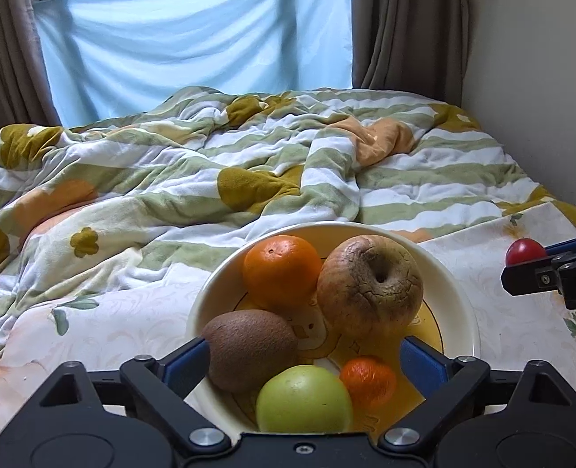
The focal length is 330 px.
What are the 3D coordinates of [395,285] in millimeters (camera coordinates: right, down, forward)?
(65, 31, 192)

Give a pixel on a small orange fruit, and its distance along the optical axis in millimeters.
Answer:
(369, 380), 172 millimeters

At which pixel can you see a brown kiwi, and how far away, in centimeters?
[249, 349], 18.6 centimeters

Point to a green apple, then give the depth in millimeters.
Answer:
(303, 400), 150 millimeters

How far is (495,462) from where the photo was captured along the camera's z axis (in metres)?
0.042

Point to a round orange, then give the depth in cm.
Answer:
(283, 270), 22.1 cm

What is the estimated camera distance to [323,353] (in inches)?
8.61

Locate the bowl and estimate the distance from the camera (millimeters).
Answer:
[464, 312], 202 millimeters

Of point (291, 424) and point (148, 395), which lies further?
point (291, 424)

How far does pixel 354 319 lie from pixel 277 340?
0.049 metres

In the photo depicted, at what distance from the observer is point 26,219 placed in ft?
2.049

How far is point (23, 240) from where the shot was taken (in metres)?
0.631

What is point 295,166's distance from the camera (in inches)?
29.01

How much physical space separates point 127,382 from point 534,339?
285mm

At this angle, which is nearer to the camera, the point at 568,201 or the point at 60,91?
the point at 568,201

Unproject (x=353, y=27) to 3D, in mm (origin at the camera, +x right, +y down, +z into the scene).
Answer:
(240, -812, 1090)

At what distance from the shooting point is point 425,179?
27.41 inches

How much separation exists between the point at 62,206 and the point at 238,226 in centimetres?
45.6

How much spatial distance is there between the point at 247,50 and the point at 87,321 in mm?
1256

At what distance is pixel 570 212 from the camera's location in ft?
1.436

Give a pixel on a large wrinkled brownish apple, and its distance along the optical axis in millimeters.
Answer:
(369,287), 188 millimeters

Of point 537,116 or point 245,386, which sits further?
point 537,116

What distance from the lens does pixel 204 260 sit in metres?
0.542
